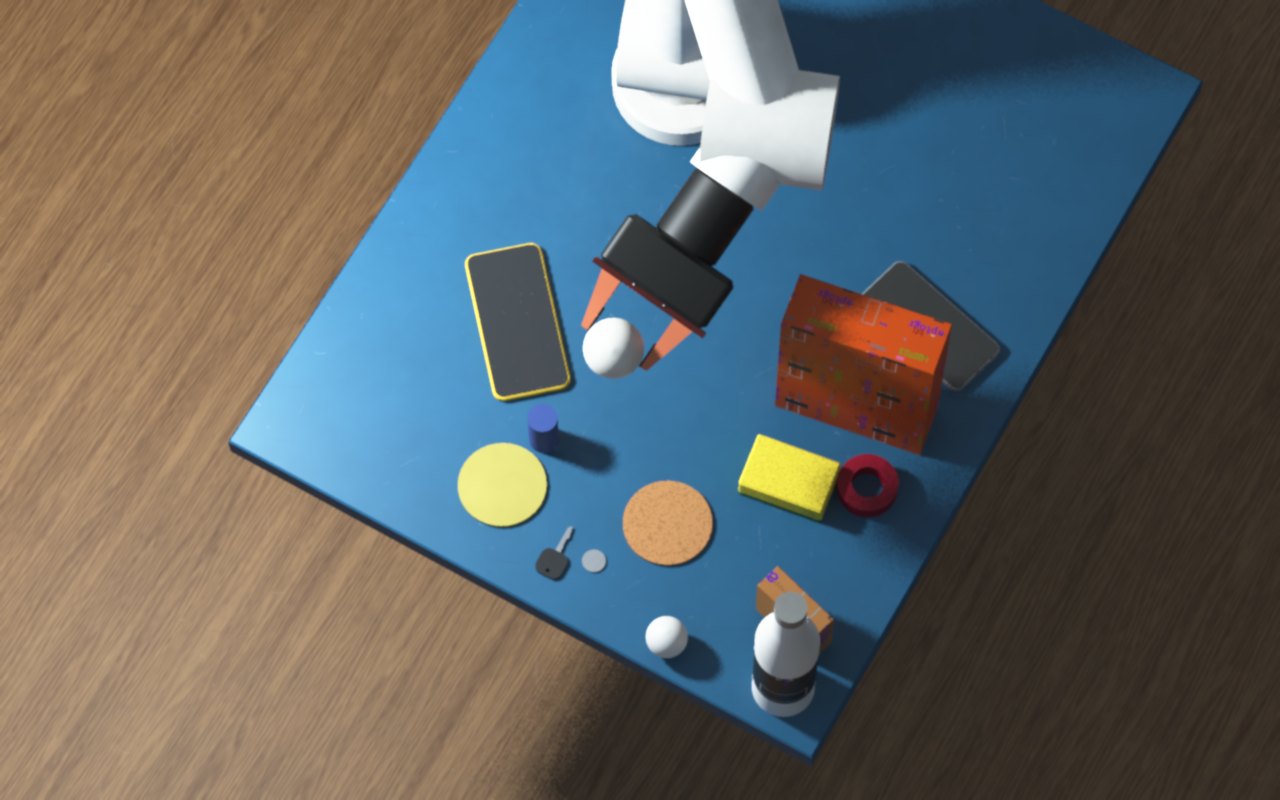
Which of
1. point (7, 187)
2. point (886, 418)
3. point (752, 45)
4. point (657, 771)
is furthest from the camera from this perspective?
point (7, 187)

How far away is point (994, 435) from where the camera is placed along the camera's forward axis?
12.388 ft

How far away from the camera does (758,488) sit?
3.724 meters

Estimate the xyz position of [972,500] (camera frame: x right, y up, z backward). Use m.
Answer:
(0.380, -0.115, -4.395)

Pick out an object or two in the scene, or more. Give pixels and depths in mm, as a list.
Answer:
- ball [613, 348]: 3551 mm
- bottle [786, 658]: 3526 mm

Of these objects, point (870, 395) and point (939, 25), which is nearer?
point (870, 395)

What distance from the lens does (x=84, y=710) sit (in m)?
4.306

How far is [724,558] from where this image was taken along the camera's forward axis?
372.9 centimetres

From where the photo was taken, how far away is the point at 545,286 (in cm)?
383.0

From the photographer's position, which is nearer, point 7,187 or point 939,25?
point 939,25

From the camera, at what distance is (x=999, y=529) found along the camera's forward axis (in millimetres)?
4382

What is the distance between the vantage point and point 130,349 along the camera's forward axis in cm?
447.2

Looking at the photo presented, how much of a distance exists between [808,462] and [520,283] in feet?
1.139

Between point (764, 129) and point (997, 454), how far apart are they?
3.291 feet

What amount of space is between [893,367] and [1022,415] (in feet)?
2.835

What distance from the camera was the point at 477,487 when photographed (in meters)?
3.754

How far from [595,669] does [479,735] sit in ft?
0.493

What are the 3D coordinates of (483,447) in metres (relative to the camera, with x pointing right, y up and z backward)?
(-0.153, -0.047, -3.770)
